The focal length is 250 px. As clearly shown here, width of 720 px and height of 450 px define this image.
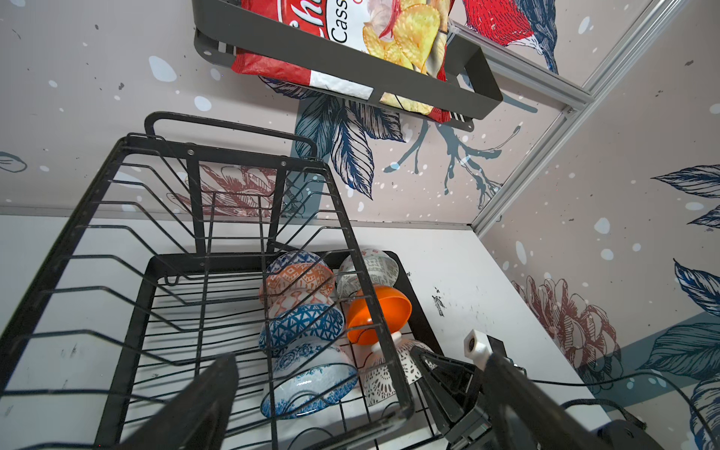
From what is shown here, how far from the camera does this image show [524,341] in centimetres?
57.4

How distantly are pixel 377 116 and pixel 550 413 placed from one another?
20.60 inches

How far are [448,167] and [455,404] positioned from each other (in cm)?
53.7

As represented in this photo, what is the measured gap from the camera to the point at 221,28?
0.757 ft

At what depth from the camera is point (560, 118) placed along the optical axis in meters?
0.651

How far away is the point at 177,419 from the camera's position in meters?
0.066

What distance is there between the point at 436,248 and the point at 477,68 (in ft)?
1.368

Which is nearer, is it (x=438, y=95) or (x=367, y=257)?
(x=438, y=95)

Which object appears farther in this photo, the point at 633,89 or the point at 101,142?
the point at 633,89

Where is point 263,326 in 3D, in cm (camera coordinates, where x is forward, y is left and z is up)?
(37.5, 14.2, -14.8)

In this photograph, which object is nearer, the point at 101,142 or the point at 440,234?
the point at 101,142

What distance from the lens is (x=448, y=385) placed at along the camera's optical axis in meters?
0.289

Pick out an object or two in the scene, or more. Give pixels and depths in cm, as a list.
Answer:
- blue triangle bowl [304, 325]: 33.4 cm
- orange-white bowl [300, 278]: 36.8 cm

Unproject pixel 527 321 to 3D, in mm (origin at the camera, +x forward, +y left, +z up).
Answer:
(624, -417, -236)

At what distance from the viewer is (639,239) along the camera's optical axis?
1.737 ft

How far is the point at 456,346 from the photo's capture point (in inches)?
19.81

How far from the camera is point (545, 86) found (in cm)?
53.0
